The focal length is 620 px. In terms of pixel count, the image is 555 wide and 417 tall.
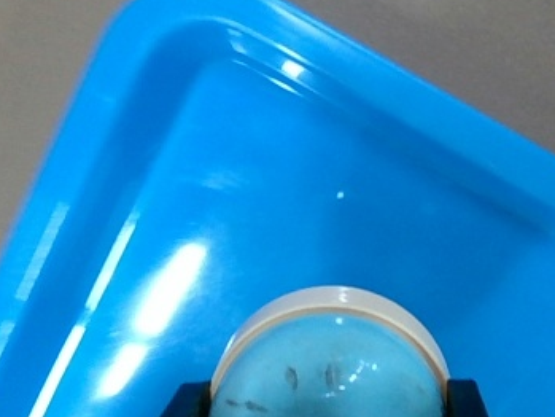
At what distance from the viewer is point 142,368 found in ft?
0.797

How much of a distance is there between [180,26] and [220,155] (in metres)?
0.051

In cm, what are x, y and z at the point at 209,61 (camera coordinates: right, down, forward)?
(-2.3, -4.9, 21.0)

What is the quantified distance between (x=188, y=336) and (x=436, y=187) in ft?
0.351

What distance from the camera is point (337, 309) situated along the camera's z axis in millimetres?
152

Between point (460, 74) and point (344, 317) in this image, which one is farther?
point (460, 74)

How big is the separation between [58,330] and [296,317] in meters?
0.117

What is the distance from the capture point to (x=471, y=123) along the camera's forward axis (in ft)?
0.581

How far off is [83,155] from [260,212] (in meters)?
0.062

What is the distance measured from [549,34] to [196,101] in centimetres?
12.3

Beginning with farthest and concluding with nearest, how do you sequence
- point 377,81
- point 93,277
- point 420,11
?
point 93,277 > point 420,11 > point 377,81

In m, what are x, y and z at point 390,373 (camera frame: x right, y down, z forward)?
(0.026, 0.037, 0.139)

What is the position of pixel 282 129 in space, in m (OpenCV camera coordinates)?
(0.002, -0.027, 0.214)

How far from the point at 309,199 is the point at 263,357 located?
8.5cm

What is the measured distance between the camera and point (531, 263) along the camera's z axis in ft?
0.698

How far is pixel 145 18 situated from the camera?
0.181 m

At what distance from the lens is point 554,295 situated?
0.215 metres

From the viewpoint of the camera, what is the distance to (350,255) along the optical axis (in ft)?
0.727

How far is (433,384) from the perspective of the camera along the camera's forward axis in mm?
142

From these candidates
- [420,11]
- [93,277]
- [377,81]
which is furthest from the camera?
[93,277]

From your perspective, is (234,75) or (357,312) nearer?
(357,312)

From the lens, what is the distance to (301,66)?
18.4 cm

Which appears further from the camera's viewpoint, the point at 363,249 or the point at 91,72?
the point at 363,249
